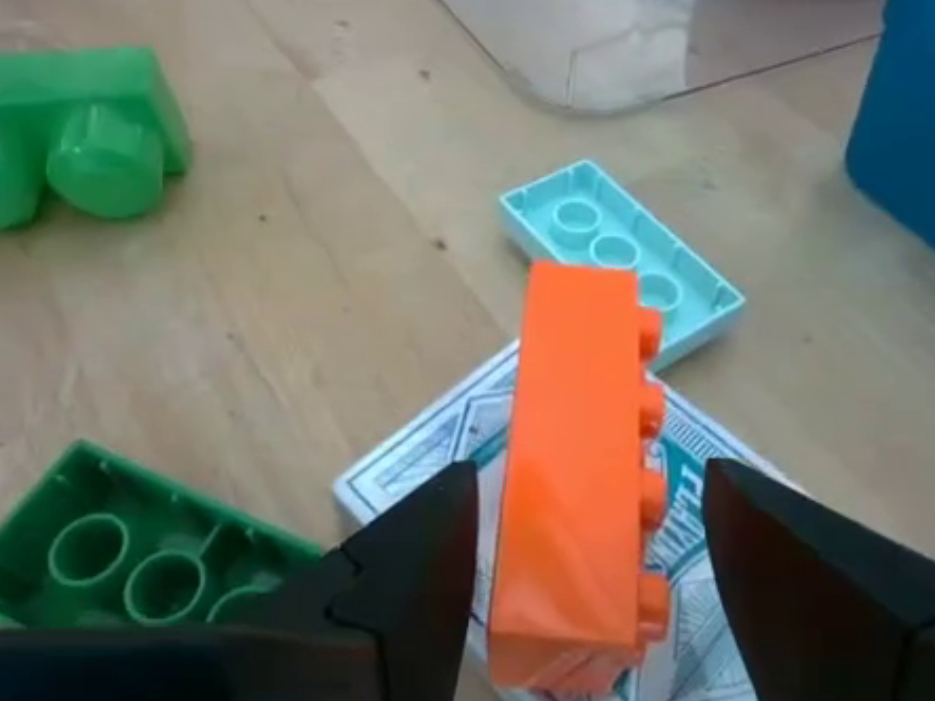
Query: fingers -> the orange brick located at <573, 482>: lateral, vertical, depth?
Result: 0.4 cm to the left, 0.7 cm up and 1.2 cm back
